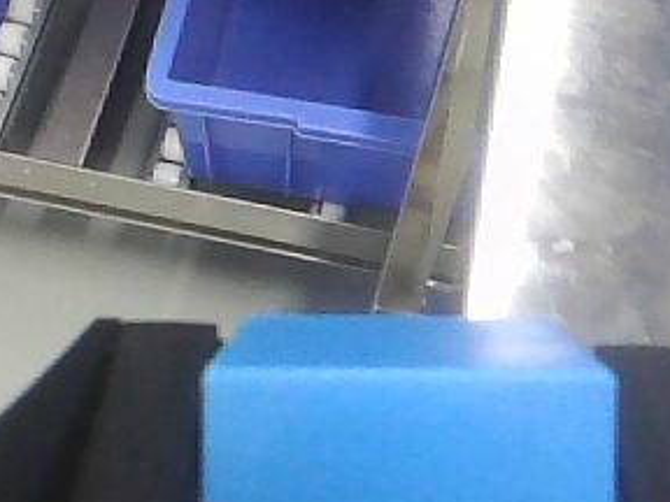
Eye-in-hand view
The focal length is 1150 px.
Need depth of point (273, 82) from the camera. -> 0.952 m
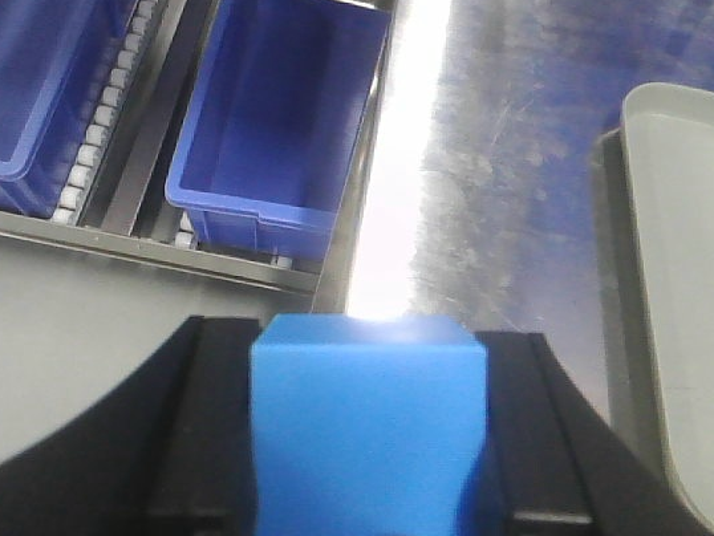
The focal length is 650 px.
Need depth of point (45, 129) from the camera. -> 0.767 m
